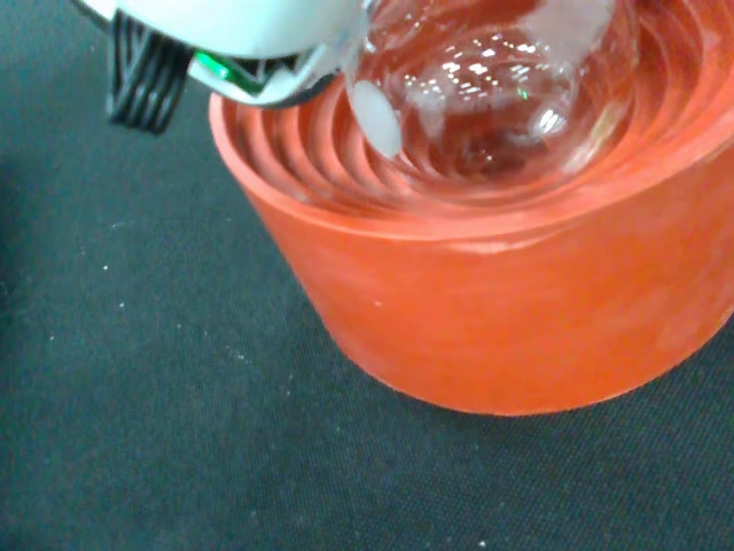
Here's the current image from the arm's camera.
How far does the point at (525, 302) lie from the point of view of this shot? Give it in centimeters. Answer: 9.7
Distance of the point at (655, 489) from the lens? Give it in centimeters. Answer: 11.1
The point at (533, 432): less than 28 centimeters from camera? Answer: Yes.
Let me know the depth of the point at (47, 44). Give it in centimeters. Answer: 27.5
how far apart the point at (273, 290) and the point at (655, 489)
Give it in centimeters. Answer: 8.8
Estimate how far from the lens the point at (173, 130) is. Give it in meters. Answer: 0.212
